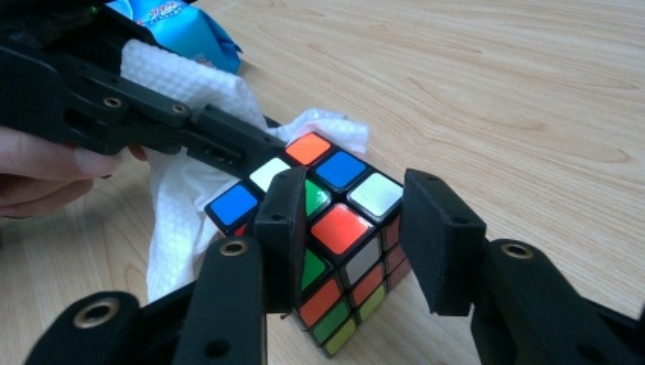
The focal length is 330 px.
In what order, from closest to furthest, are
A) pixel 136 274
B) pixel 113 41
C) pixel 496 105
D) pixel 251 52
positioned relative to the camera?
pixel 113 41
pixel 136 274
pixel 496 105
pixel 251 52

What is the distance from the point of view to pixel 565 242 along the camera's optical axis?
14.6 cm

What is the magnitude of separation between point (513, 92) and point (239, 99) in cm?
18.4

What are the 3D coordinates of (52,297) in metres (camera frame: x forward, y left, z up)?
(0.179, 0.147, -0.063)

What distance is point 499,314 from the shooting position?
0.064 m

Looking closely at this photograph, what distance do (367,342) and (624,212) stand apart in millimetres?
131

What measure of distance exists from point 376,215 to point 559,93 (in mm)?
193

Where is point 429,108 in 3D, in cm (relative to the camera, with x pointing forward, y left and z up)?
(22.3, -7.3, 5.0)

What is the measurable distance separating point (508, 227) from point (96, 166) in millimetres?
181

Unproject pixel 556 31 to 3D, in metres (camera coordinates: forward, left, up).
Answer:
(0.257, -0.183, 0.118)

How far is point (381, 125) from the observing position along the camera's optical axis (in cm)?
22.1

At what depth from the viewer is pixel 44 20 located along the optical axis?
114 millimetres

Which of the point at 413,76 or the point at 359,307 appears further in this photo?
the point at 413,76

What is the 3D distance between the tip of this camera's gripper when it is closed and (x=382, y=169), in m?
0.088

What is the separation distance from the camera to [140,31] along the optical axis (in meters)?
0.147

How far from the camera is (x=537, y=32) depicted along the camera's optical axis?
0.854ft

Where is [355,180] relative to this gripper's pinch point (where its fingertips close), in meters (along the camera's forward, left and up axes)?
(-0.012, -0.001, 0.007)

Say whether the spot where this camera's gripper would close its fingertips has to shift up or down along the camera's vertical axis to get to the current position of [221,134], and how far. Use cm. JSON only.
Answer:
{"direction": "up", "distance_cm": 2.6}

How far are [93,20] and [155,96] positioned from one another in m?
0.047

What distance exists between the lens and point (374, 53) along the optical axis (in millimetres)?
285

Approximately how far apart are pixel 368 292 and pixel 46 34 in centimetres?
14.1

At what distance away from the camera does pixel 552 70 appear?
0.741 feet

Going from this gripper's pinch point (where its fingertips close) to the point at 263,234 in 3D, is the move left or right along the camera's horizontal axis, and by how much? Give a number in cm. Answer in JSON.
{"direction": "left", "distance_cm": 2.1}

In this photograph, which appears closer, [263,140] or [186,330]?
[186,330]

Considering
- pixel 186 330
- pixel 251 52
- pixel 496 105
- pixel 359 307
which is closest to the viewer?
pixel 186 330

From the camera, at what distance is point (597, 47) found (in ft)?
0.764

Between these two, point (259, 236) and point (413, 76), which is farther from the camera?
point (413, 76)
